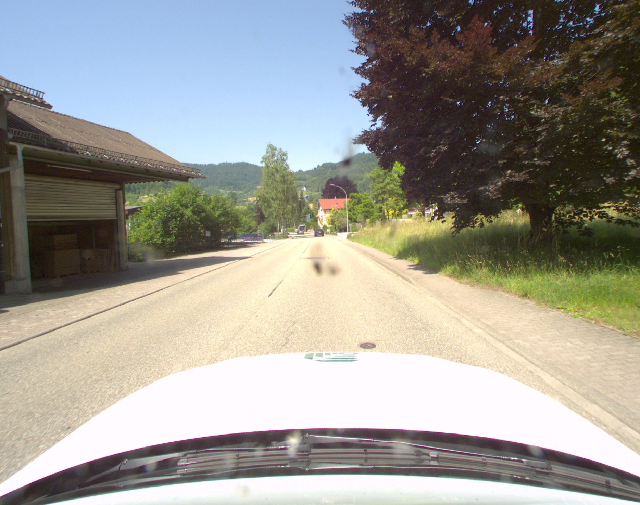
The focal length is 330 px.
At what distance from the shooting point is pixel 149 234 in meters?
24.5

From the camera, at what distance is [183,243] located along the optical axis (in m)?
29.5

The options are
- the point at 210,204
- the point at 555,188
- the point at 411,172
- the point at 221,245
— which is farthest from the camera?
the point at 221,245

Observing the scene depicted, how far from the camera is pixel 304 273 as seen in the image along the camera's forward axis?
11.5 m

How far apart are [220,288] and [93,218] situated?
11944 mm

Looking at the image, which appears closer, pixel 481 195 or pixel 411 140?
pixel 481 195

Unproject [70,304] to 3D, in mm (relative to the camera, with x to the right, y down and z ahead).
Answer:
(-5785, 1168, 7947)

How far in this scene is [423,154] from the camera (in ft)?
27.2

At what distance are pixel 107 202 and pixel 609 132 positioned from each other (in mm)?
20336

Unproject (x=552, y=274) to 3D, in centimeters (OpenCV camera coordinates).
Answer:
(473, 44, 669)

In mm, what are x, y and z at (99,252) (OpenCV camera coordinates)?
(-12393, -21, 19071)

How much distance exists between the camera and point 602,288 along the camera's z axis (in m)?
5.38

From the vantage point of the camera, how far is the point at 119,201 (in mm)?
18321

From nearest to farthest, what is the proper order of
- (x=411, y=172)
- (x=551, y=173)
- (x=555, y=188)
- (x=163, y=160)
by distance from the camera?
(x=551, y=173)
(x=555, y=188)
(x=411, y=172)
(x=163, y=160)

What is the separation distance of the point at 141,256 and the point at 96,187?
8.18 metres

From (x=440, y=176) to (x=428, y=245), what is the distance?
18.5ft

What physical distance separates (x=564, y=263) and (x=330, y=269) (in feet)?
23.2

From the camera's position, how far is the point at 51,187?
1494cm

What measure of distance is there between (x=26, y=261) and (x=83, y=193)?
7.73 meters

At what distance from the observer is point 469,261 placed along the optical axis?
848 centimetres

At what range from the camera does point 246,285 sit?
9.50m

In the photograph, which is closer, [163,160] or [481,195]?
[481,195]

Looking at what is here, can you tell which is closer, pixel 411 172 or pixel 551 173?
pixel 551 173
